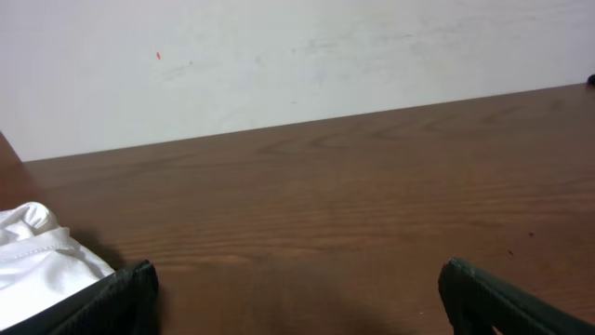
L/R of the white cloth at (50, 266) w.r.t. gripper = left
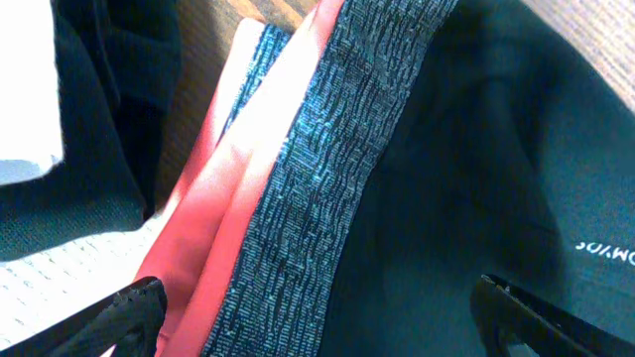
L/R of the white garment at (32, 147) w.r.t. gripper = left
